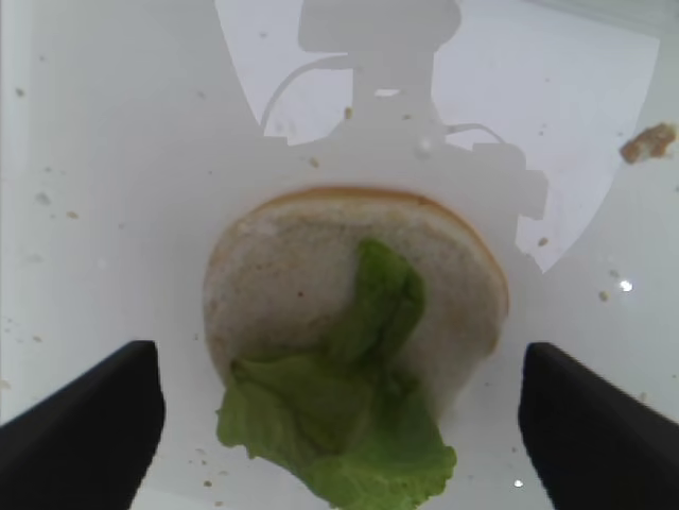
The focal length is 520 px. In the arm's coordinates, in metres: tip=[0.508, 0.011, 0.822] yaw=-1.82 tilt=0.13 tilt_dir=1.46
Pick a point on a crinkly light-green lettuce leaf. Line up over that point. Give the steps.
Crinkly light-green lettuce leaf: pixel (346, 420)
Spot straight below the gripper: (351, 329)
Offset right in the image ≈ 0.000 m
Offset up in the image ≈ -0.022 m
Image right, in the arm's axes = (cos(yaw), sin(yaw)) = (cos(-1.82), sin(-1.82)) = (-0.247, -0.969)
Image up, in the arm's axes = (-sin(yaw), cos(yaw)) = (0.969, -0.247)
Move = offset right × image right + offset up × image up = 0.000 × (-0.247, -0.969) + (-0.022) × (0.969, -0.247) = (-0.021, 0.005) m
Goal = tip + move = (0.508, 0.011) + (-0.021, 0.005) = (0.487, 0.016) m
Distance to move = √((-0.021)² + 0.005²) = 0.022 m
Lined up before moving (within 0.02 m)? 0.022 ≥ 0.02, so no
